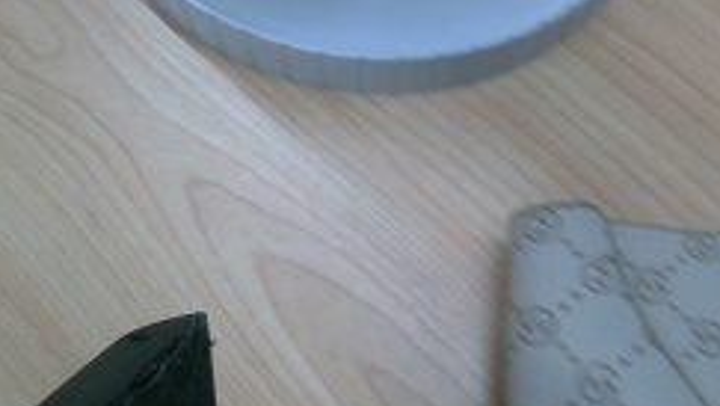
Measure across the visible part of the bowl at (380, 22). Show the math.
Actual span ≈ 11.5 cm
Opposite edges: (167, 20), (582, 20)
Span in the image = 582 − 167 = 415 px
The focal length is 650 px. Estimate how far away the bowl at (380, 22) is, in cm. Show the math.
Depth = focal length × actual span ÷ span in the image = 650 × 11.5 ÷ 415 = 18.0 cm
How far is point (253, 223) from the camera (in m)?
0.166
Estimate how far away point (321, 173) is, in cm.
17.1
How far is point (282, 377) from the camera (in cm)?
15.6
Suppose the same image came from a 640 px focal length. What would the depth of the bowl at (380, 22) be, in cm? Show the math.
Depth = focal length × actual span ÷ span in the image = 640 × 11.5 ÷ 415 = 17.7 cm
